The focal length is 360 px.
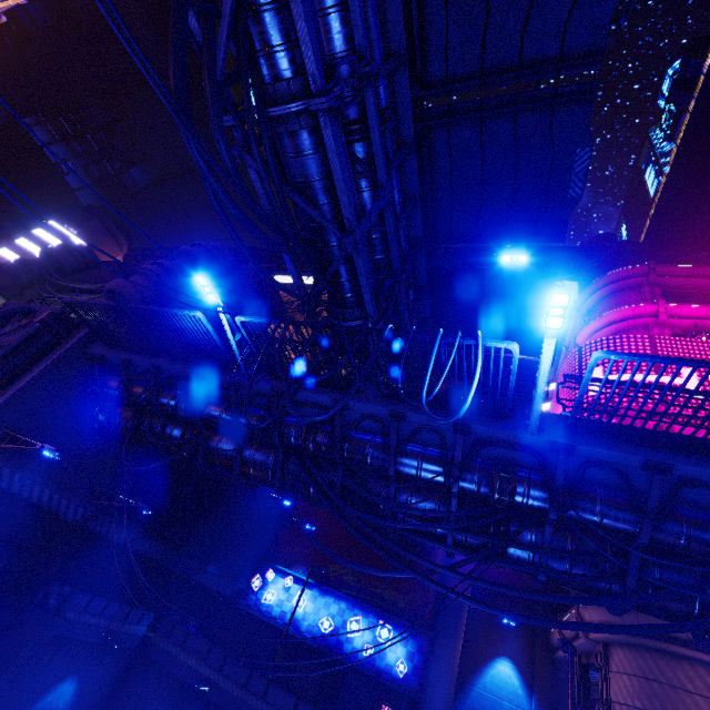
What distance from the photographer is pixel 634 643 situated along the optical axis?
47.9 ft

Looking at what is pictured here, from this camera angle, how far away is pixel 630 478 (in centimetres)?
721

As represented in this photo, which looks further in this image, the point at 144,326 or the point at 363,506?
the point at 144,326

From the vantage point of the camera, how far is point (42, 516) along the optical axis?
44.3ft

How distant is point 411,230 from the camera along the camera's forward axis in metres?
12.0

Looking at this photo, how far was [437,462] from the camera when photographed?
842 cm

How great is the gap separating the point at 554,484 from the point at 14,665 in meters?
19.3

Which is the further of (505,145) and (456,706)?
(456,706)

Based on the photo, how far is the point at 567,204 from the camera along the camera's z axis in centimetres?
1017

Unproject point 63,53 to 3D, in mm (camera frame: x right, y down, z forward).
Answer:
(-49039, -50721, 59781)

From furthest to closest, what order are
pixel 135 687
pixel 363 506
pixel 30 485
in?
pixel 135 687 → pixel 30 485 → pixel 363 506

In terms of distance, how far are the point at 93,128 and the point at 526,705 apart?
101895 mm

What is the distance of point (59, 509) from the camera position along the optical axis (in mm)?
13805

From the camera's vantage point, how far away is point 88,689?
51.0ft

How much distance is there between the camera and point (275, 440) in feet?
33.0

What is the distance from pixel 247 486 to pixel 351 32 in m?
12.2

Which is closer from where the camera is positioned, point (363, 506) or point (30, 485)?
point (363, 506)

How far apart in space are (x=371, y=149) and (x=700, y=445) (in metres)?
9.36

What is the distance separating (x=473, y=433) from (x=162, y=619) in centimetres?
2293

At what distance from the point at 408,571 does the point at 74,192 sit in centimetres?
9447

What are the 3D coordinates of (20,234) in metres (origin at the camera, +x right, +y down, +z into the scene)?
(-44.61, -16.05, 47.34)

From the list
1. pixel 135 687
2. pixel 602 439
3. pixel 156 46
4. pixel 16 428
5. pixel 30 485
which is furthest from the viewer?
pixel 156 46

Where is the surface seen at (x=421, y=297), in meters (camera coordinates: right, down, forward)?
(2.46, -2.13, 13.21)
